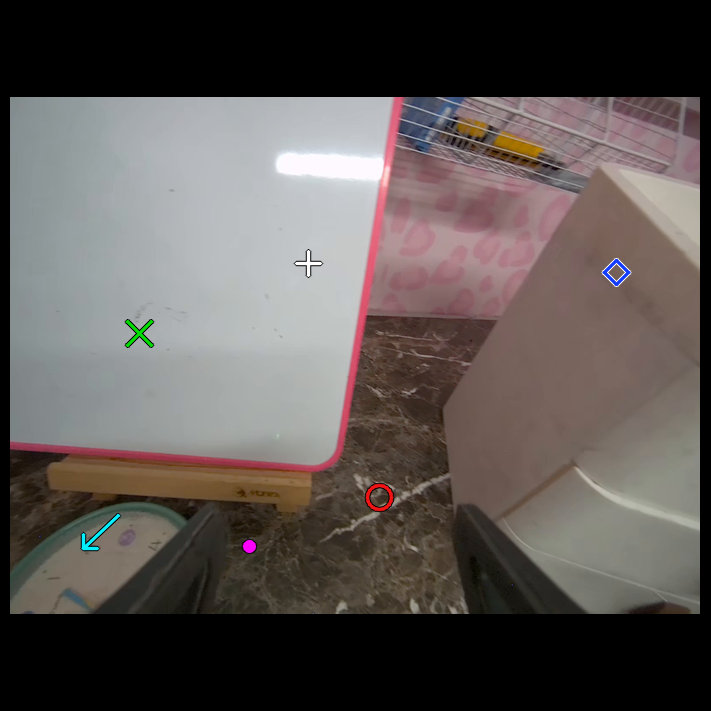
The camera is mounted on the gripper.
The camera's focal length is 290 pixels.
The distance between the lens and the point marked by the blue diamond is 179 mm.
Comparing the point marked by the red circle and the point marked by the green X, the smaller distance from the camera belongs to the point marked by the green X.
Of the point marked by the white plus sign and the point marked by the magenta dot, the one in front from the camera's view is the point marked by the white plus sign.
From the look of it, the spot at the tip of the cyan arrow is 190 mm from the camera.
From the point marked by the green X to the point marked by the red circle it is 250 mm.
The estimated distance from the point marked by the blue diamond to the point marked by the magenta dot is 319 mm.
